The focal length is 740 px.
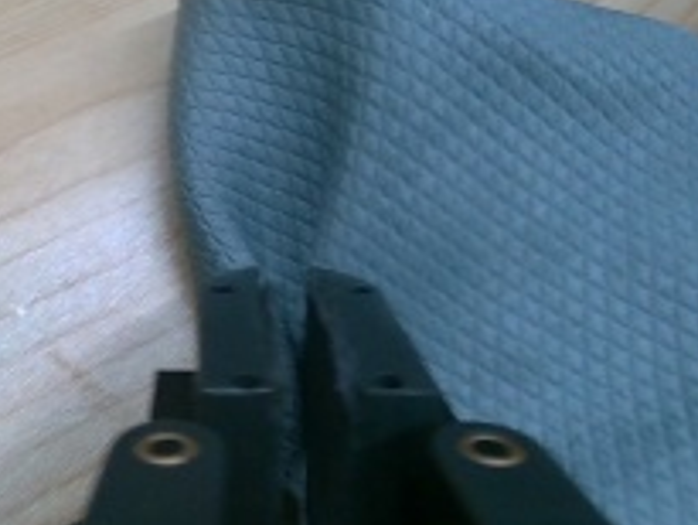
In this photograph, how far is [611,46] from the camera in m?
0.109

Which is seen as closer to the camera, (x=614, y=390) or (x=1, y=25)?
(x=614, y=390)

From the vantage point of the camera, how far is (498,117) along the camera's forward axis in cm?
10.2

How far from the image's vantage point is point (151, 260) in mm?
115

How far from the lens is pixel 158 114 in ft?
0.422

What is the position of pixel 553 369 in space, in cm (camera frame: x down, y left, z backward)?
(1.4, -2.6, -10.3)

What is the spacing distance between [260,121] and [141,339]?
37 mm

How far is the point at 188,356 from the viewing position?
11.0cm

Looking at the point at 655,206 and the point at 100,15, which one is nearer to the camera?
the point at 655,206

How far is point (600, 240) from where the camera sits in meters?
0.106

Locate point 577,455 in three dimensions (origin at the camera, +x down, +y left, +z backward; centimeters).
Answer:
(2.5, -2.9, -10.1)

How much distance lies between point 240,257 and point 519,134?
40 millimetres

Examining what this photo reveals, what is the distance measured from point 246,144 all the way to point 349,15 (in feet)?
0.070

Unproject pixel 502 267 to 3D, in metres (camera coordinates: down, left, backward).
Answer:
(0.001, -0.019, -0.103)

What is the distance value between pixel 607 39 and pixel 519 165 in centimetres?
2.2

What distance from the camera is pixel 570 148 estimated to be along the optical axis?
0.345ft

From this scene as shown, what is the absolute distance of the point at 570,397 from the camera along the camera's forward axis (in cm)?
10.3

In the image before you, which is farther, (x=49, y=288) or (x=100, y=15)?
(x=100, y=15)

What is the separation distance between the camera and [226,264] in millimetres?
99
